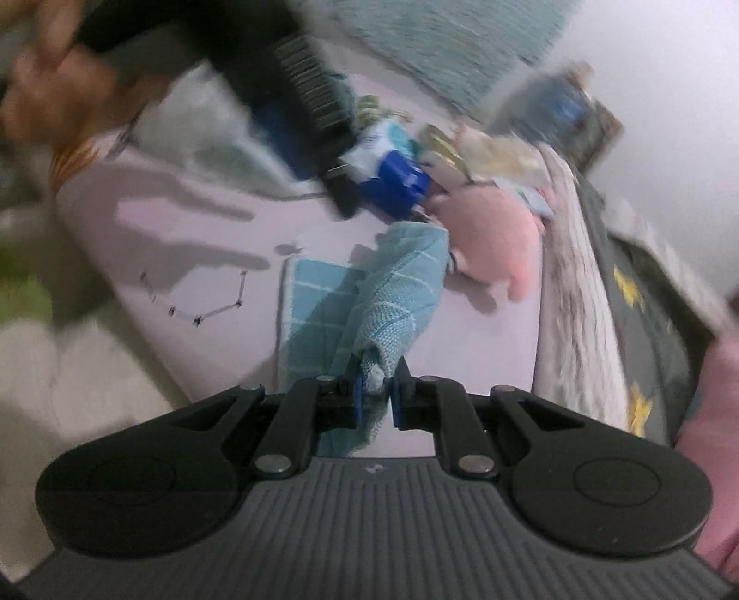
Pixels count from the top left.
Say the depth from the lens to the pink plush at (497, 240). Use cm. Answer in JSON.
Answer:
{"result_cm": 25.9}
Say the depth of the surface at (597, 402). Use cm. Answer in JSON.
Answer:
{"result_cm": 23.8}
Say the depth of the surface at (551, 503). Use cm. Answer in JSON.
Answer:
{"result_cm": 4.1}
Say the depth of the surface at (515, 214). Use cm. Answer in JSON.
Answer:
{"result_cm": 27.3}
